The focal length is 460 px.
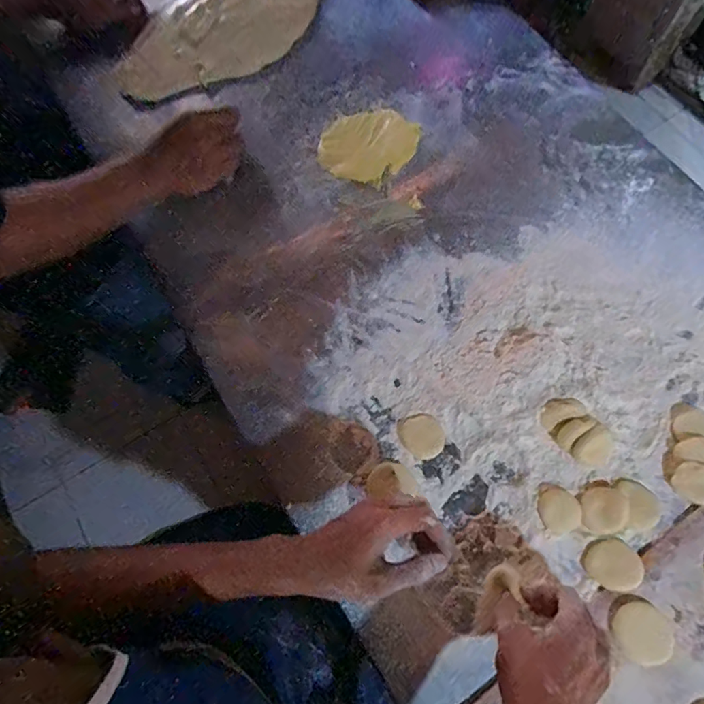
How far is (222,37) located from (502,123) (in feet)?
1.453

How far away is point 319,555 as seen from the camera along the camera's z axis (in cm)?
37.2

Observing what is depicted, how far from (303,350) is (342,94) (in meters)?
0.385

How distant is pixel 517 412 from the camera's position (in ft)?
1.599

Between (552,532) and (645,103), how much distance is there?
6.208ft

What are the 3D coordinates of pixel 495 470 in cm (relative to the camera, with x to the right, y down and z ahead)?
(15.4, 12.7, 49.4)

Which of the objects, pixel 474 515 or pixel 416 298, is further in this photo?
pixel 416 298

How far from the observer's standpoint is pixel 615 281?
551 mm

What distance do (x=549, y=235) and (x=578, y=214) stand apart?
50 mm

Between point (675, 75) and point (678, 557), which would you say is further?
point (675, 75)

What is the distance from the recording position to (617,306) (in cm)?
54.1

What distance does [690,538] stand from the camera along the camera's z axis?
46.4cm

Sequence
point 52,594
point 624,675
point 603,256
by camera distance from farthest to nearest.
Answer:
1. point 603,256
2. point 624,675
3. point 52,594

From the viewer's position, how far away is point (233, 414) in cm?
51.3

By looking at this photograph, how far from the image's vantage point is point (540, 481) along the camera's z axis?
19.11 inches

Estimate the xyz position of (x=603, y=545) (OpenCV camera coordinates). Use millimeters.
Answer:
(253, 194, 463)

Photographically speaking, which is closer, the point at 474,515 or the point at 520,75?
the point at 474,515

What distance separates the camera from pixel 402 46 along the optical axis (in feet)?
2.223

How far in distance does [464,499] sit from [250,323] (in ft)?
1.015

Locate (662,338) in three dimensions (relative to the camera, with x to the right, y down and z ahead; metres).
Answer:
(0.356, -0.015, 0.529)

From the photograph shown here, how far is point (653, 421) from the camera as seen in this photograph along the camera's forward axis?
1.641 feet

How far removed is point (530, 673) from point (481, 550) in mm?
123

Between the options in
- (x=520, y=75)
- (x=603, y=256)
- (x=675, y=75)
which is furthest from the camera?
(x=675, y=75)
